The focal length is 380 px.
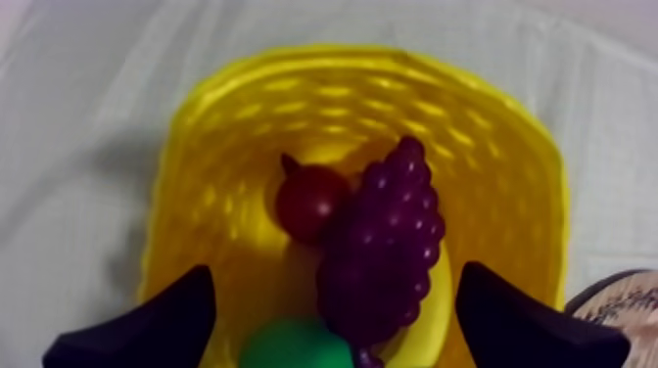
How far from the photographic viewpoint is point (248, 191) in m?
0.25

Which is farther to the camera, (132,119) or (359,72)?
(132,119)

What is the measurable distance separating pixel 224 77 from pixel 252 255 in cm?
12.1

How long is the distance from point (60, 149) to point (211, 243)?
0.664 feet

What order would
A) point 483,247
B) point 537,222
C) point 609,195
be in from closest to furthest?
point 537,222 < point 483,247 < point 609,195

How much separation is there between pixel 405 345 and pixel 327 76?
0.18 metres

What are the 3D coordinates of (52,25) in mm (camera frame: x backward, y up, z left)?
(-312, 181, 309)

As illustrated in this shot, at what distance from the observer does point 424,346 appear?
232mm

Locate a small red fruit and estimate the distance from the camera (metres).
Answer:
(312,200), 0.240 metres

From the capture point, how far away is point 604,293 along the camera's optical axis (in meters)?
0.25

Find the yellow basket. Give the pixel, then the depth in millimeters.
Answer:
(510, 166), 201 millimeters

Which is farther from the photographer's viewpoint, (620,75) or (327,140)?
(620,75)

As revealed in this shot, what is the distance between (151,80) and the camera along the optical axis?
0.968ft

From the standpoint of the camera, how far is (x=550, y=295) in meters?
0.16

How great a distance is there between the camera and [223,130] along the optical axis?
0.663 feet

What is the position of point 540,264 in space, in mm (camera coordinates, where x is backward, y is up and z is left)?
(-173, -41, -111)

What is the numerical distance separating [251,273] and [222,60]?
17.7 centimetres

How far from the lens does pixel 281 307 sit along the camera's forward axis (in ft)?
0.81

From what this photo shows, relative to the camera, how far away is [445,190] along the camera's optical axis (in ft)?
0.83

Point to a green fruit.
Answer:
(293, 345)
